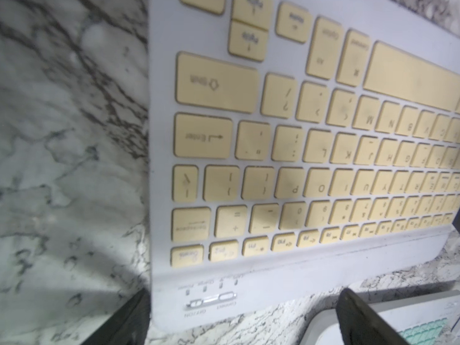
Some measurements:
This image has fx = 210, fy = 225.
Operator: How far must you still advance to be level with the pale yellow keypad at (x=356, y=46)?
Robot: 4.2 cm
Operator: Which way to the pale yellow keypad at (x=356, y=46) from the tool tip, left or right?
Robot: right
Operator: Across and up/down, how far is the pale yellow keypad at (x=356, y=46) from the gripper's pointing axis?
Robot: right by 5.0 cm, up by 9.6 cm
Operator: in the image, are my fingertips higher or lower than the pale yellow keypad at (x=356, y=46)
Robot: lower
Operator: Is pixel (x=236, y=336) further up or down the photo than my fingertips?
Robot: down
